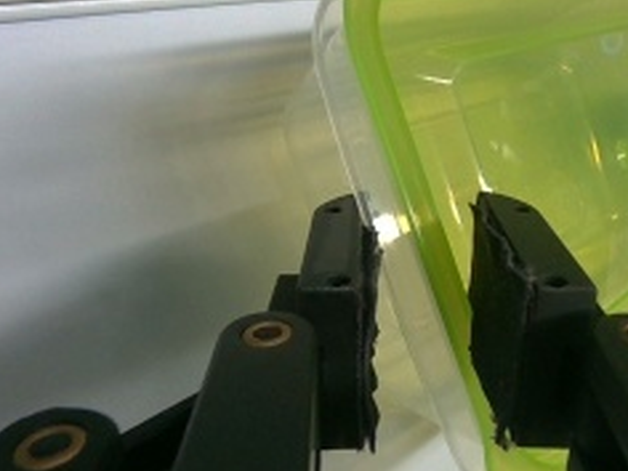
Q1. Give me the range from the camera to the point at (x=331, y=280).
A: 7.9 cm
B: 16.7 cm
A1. A

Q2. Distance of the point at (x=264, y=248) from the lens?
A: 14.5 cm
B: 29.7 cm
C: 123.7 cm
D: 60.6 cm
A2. A

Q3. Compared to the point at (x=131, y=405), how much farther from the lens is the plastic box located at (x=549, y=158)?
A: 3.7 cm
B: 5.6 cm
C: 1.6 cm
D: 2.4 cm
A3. B

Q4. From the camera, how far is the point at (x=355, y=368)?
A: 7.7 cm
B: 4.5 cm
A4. A

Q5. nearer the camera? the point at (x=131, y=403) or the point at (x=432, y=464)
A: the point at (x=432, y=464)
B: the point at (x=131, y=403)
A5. B

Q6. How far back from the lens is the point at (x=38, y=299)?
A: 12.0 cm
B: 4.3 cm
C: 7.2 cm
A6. A

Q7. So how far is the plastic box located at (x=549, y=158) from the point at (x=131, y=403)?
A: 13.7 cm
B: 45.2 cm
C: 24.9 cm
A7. A

